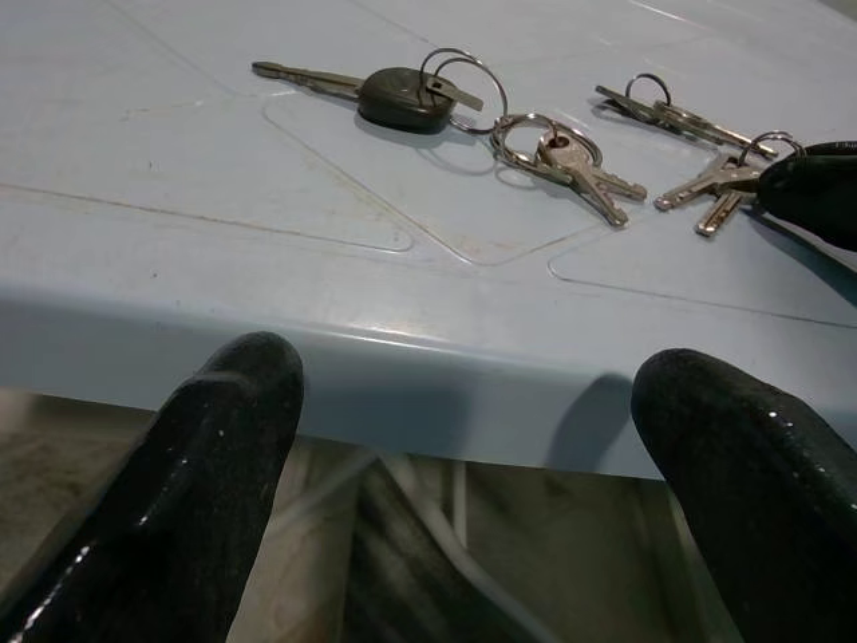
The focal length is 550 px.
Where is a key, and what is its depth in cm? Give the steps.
Location: (406, 99)
Endpoints: (253, 68), (451, 108)
Apparent span = √((451 - 253)² + (108 - 68)²) = 202 px
Actual span ≈ 7.3 cm
Depth = focal length · actual span / apparent span = 550 · 7.3 / 202 = 19.9 cm
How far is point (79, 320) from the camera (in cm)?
10.9
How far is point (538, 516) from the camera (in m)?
0.836
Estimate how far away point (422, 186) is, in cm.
16.1
